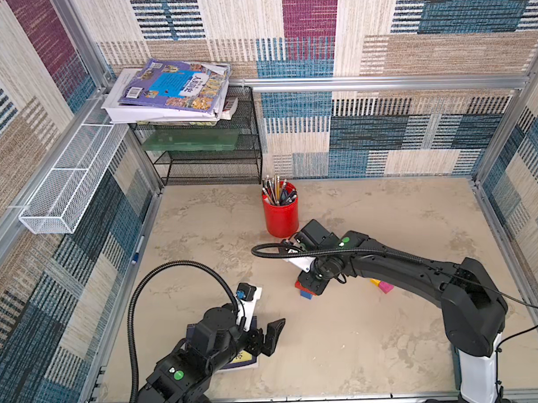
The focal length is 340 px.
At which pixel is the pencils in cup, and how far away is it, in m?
(276, 191), 1.025 m
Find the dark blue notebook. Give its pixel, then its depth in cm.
(244, 357), 82.9 cm
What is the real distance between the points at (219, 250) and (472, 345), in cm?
75.7
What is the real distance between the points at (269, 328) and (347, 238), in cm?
24.7
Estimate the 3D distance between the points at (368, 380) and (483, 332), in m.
0.397
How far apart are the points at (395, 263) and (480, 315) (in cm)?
14.8
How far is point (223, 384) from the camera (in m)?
0.811
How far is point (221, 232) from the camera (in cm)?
109.3
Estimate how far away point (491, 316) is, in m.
0.523
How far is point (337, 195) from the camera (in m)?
1.196
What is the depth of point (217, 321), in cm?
59.8
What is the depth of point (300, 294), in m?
0.941
